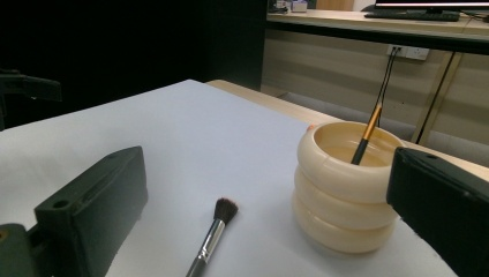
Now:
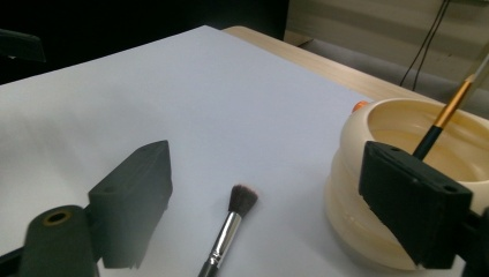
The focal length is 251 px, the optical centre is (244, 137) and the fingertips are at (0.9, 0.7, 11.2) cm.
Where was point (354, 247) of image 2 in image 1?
[317, 239]
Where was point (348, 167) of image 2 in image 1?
[305, 173]
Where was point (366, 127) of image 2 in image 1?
[315, 144]
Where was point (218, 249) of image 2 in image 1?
[205, 247]
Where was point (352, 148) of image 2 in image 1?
[307, 159]
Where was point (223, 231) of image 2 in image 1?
[209, 234]
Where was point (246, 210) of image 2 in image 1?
[228, 218]
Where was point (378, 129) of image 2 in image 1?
[328, 147]
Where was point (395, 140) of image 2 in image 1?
[340, 154]
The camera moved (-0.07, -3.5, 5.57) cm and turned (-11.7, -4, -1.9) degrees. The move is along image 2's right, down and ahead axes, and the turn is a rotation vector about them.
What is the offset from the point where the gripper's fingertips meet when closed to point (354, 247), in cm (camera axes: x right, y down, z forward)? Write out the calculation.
In image 1: (317, 239)
Lens distortion: small
Corrected for the turn = (317, 239) rotated by (11.7, 4, 1.9) degrees = (329, 187)
Shift in y = 187 - 247 = -60 px
Pixels from centre = 187 - 137 = 50 px
Depth = (focal length · move down - pixels from centre · move ahead) / shift = (251 · (-3.5) - 50 · 5.57) / (-60) = (-878.5 - 278.5) / (-60) = -1157 / (-60) = 19.3 cm
Right of the camera = (x - centre x) · depth / focal length = (354 - 244) · 19.3 / 251 = 8.5 cm
Down from the camera = (y - centre y) · depth / focal length = (247 - 137) · 19.3 / 251 = 8.5 cm
Offset = (right, down, depth) - fingertips = (8.5, 8.5, 19.3) - (0.9, 0.7, 11.2) = (7.6, 7.8, 8.1) cm
Between the fingers? no
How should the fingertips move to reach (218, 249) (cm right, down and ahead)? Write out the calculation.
In image 1: (205, 247)
Lens distortion: small
Corrected for the turn = (205, 247) rotated by (11.7, 4, 1.9) degrees = (222, 189)
Shift in y = 189 - 249 = -60 px
Pixels from centre = 189 - 137 = 52 px
Depth = (focal length · move down - pixels from centre · move ahead) / shift = (251 · (-3.5) - 52 · 5.57) / (-60) = (-878.5 - 289.64) / (-60) = -1168.14 / (-60) = 19.5 cm
Right of the camera = (x - centre x) · depth / focal length = (218 - 244) · 19.5 / 251 = -2.0 cm
Down from the camera = (y - centre y) · depth / focal length = (249 - 137) · 19.5 / 251 = 8.7 cm
Offset = (right, down, depth) - fingertips = (-2.0, 8.7, 19.5) - (0.9, 0.7, 11.2) = (-2.9, 8.0, 8.3) cm
Between the fingers? no
